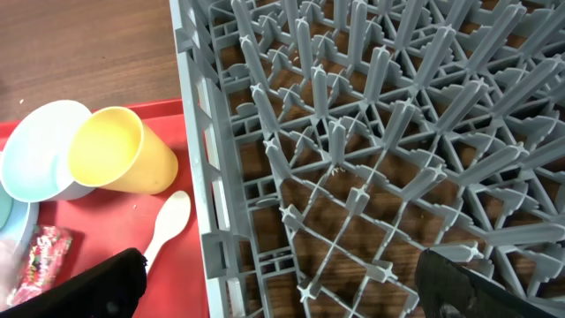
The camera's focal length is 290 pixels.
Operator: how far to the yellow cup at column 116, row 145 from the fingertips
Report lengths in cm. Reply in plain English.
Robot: From the end effector fingertips to the yellow cup at column 116, row 145 it is 26.6cm.
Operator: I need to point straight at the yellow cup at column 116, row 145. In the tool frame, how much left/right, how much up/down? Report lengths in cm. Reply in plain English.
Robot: To center the yellow cup at column 116, row 145 on the tool axis, the gripper moves 17.0cm to the left and 3.9cm down.
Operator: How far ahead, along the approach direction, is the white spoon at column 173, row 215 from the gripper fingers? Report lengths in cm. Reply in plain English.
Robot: In the pointing direction, the distance still to close between the jaws and the white spoon at column 173, row 215 is 17.9cm.
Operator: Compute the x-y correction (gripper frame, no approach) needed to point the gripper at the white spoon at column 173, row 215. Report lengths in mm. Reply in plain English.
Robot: To line the gripper up with the white spoon at column 173, row 215 in its own frame, it should move 114mm to the left and 111mm down.
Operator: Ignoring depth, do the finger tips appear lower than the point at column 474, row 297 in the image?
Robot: No.
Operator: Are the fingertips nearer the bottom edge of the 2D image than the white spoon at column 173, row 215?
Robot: Yes.
